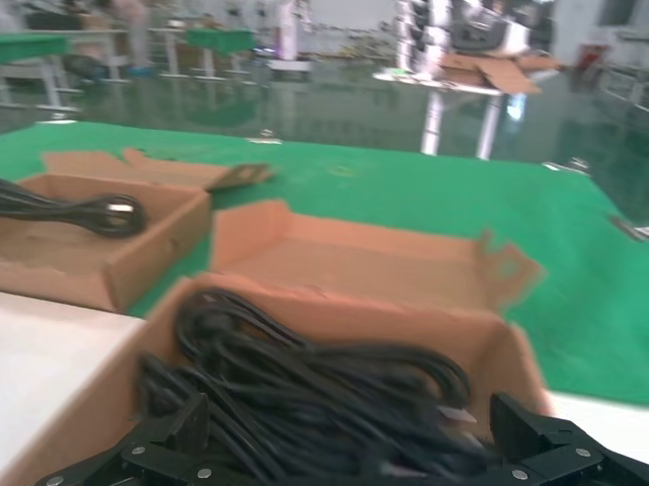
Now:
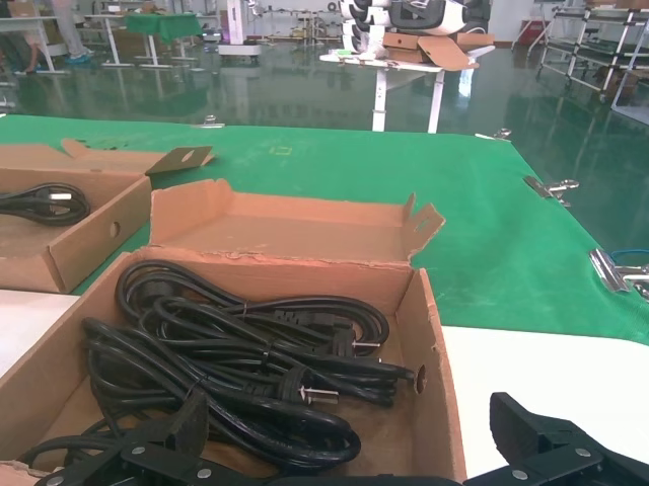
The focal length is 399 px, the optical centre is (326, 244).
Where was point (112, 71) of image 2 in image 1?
[168, 81]
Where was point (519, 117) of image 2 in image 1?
[574, 145]
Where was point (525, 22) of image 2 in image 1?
[582, 46]
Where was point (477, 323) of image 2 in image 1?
[571, 389]
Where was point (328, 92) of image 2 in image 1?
[375, 110]
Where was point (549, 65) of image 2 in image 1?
[610, 91]
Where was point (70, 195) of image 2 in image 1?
[129, 208]
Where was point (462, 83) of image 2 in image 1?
[511, 106]
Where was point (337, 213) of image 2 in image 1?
[401, 243]
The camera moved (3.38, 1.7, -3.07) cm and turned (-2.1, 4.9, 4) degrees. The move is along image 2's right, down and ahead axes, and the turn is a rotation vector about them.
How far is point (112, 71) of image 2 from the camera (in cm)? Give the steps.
In image 1: (168, 81)
Lens distortion: small
Corrected for the turn = (168, 81) rotated by (2.1, -4.9, -4) degrees = (112, 70)
Shift in y = 70 - 71 = -1 px, too small to triangulate
Estimated depth ≈ 455.1 cm
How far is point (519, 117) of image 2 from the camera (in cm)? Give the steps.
In image 1: (574, 145)
Lens distortion: small
Corrected for the turn = (574, 145) rotated by (2.1, -4.9, -4) degrees = (524, 119)
Shift in x = 524 - 519 = 5 px, too small to triangulate
Estimated depth ≈ 336.1 cm
